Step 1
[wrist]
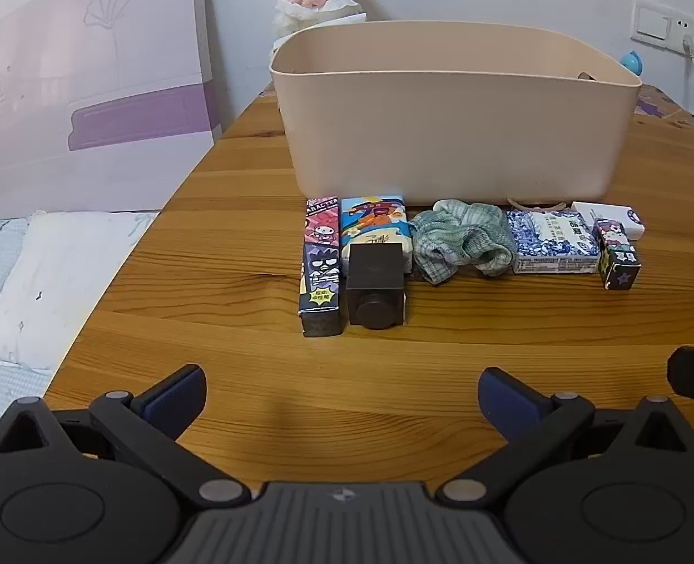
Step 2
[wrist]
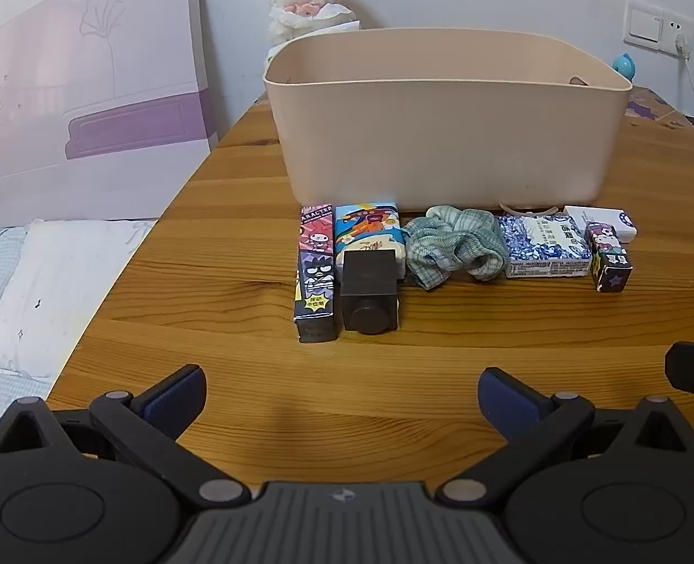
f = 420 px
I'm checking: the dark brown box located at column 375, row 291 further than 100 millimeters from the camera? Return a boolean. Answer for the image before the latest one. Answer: True
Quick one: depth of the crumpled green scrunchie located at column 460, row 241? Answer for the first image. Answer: 233 millimeters
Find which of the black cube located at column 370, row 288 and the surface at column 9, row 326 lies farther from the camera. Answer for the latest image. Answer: The surface at column 9, row 326
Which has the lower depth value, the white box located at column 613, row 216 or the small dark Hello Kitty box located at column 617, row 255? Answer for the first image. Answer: The small dark Hello Kitty box
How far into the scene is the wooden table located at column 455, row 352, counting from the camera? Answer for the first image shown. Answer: 233 millimeters
